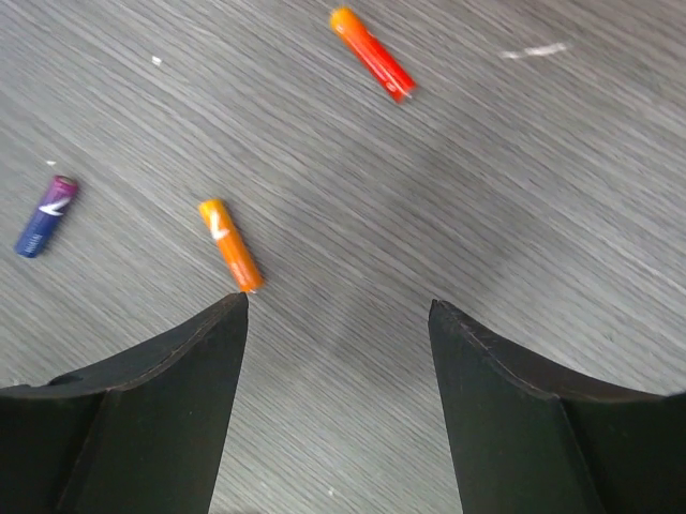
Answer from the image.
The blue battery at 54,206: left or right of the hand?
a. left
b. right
a
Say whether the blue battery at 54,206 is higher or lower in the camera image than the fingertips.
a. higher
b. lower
a
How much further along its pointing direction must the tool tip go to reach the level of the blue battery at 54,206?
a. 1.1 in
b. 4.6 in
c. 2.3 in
c
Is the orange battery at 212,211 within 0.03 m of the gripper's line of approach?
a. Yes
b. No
b
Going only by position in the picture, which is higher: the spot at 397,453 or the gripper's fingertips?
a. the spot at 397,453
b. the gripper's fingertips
b
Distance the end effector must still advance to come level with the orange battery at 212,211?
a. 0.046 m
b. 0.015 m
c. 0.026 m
a
